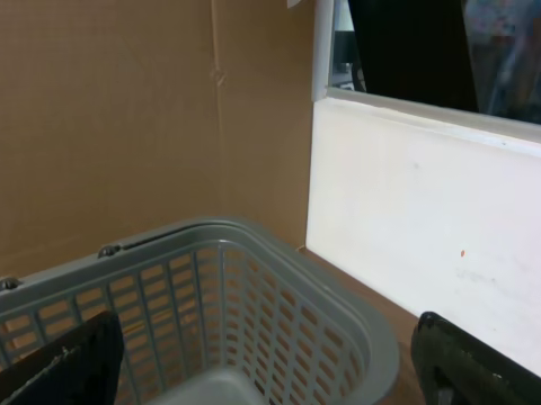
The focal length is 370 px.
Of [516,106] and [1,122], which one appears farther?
[516,106]

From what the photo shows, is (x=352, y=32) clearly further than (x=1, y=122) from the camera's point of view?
Yes

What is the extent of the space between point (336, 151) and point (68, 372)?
0.701m

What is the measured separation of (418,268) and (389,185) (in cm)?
16.1

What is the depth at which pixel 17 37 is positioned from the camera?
404 mm

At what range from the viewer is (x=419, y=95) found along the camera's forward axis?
0.613 metres

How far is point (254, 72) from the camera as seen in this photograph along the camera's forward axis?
624mm

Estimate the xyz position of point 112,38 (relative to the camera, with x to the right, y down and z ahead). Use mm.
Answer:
(-204, -212, 466)

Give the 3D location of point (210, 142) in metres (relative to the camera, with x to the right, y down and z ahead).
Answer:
(-0.102, -0.102, 0.617)

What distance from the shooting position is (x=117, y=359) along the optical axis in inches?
3.86

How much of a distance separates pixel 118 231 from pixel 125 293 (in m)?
0.172

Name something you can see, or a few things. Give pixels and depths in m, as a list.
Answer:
- grey basket [239, 280]: 0.469 m

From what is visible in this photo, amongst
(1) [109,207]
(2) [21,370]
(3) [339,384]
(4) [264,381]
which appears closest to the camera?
(2) [21,370]

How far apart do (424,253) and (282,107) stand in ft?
1.213

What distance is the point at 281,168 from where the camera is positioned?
2.451 ft

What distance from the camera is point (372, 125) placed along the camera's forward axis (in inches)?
25.90

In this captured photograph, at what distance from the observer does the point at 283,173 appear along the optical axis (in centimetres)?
75.7

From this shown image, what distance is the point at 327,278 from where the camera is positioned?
361 mm
